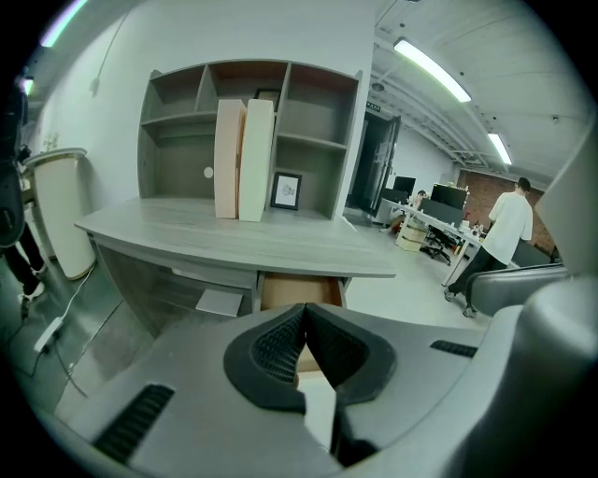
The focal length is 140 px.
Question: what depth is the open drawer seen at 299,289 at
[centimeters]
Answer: approx. 35.3cm

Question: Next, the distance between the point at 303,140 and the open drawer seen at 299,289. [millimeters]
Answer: approx. 479mm

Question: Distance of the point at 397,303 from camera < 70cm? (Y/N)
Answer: N

